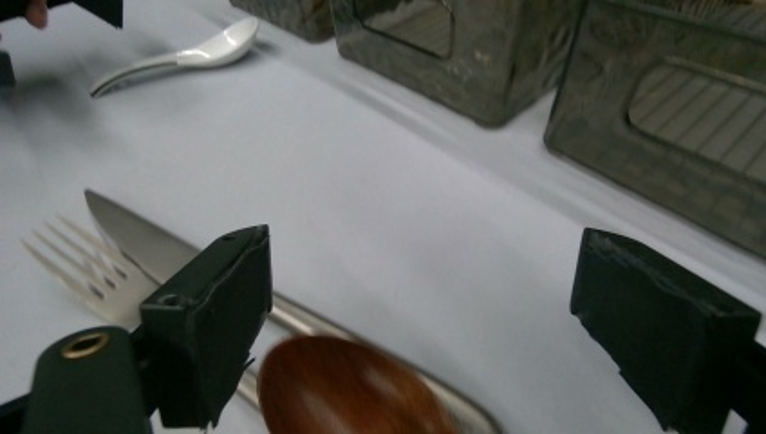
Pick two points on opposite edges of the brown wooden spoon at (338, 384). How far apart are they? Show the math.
Real size ≈ 5.1 cm
Endpoints: (257, 384), (425, 384)
Size in the image = 425 - 257 = 168 px
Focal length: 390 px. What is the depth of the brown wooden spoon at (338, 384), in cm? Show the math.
Depth = focal length · real size / size in the image = 390 · 5.1 / 168 = 11.8 cm
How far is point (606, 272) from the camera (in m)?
0.084
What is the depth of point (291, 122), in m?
0.247
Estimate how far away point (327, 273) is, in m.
0.170
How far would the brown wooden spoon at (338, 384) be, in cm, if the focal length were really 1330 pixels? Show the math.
Depth = focal length · real size / size in the image = 1330 · 5.1 / 168 = 40.4 cm
